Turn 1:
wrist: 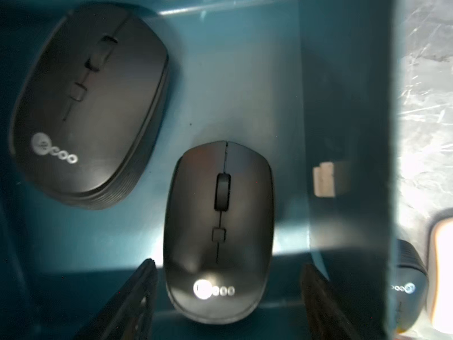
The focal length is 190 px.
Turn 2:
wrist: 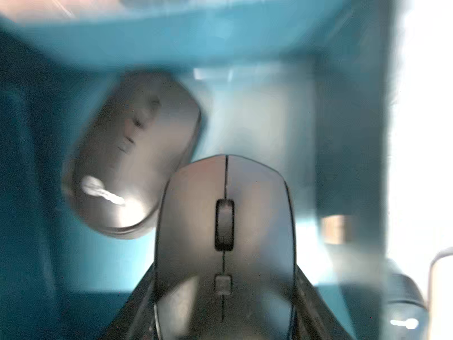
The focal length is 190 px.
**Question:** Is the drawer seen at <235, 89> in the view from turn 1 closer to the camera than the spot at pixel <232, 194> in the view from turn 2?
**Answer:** no

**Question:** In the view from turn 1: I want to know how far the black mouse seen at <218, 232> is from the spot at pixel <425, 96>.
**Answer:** 8.5 inches

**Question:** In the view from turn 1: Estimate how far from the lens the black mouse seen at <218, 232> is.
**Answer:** 3.6 inches

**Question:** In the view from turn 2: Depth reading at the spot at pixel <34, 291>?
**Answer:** 5.5 inches

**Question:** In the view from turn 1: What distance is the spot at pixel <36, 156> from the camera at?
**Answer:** 3.5 inches

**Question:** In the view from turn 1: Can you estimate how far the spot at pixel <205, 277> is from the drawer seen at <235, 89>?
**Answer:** 3.6 inches

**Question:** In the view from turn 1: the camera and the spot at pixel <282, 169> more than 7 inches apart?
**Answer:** no

